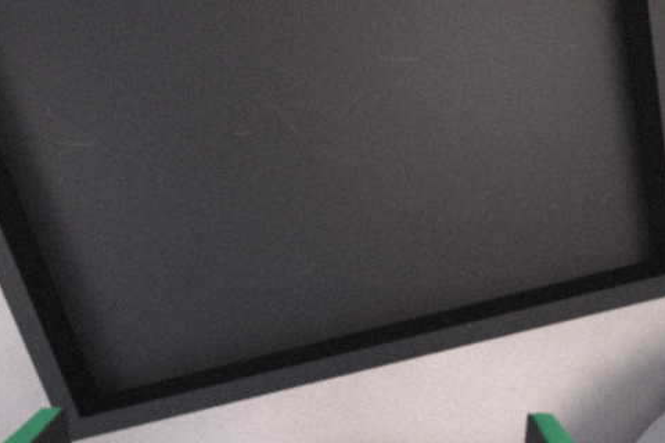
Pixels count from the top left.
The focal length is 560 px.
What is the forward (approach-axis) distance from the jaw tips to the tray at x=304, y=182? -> Roughly 85 mm
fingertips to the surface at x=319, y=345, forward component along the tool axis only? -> Roughly 81 mm
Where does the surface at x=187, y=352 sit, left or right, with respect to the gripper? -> Left
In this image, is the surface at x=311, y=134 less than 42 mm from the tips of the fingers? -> No
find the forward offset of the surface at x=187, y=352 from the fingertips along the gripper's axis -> Roughly 83 mm
